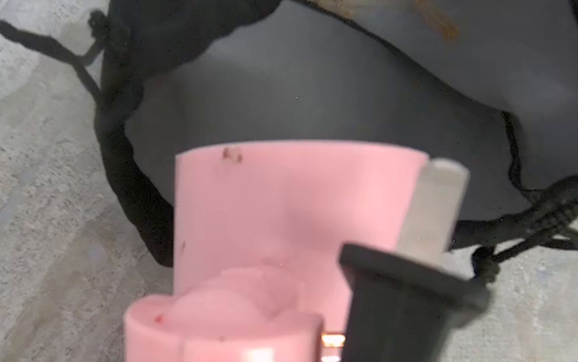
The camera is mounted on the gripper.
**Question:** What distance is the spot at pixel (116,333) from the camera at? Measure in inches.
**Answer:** 6.8 in

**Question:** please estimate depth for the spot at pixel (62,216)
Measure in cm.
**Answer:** 17.5 cm

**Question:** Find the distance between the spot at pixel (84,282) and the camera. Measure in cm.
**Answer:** 17.2 cm

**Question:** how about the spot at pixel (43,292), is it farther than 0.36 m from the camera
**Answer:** no

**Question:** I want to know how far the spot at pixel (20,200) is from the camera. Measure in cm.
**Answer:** 16.8 cm

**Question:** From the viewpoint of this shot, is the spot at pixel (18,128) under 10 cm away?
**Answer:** no

